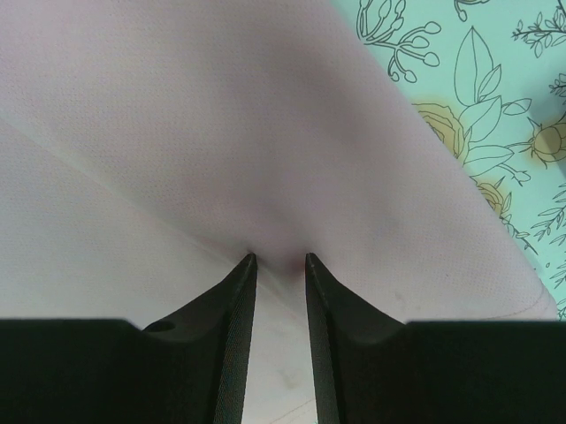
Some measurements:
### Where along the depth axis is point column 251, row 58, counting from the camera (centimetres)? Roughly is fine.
~11 centimetres.

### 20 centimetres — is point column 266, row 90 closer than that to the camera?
Yes.

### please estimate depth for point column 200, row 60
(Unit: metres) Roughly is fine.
~0.11 metres.

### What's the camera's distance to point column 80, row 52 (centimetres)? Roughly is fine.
~11 centimetres.

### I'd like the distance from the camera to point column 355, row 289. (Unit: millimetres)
~162 millimetres.

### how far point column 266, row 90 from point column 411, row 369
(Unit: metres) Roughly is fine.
~0.10 metres.

